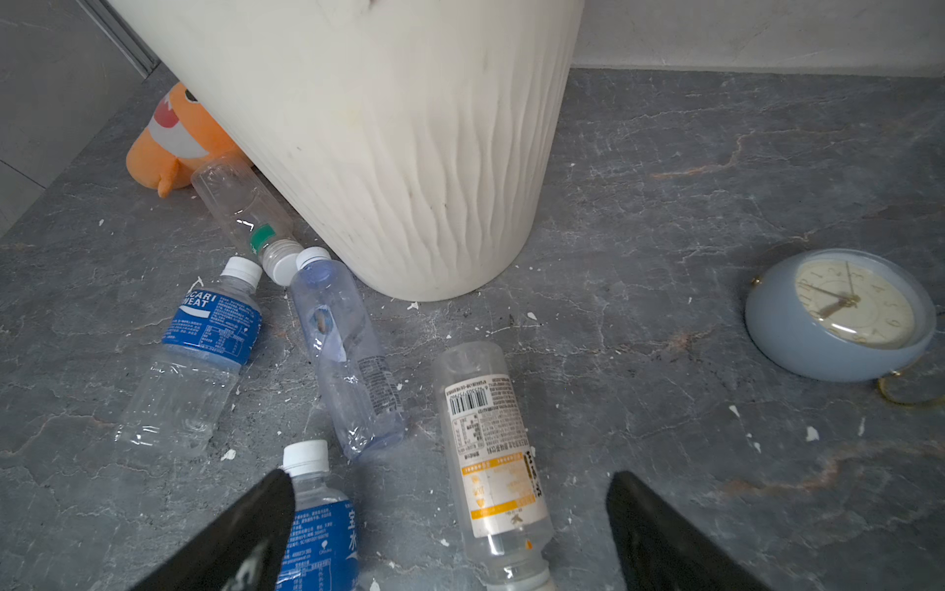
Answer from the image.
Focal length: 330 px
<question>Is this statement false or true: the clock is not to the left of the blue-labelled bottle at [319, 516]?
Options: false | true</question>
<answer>true</answer>
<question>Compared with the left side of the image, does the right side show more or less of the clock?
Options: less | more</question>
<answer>more</answer>
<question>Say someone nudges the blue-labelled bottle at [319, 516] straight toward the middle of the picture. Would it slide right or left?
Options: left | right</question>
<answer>right</answer>
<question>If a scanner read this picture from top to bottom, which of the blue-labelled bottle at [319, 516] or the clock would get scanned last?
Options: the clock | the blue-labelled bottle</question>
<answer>the blue-labelled bottle</answer>
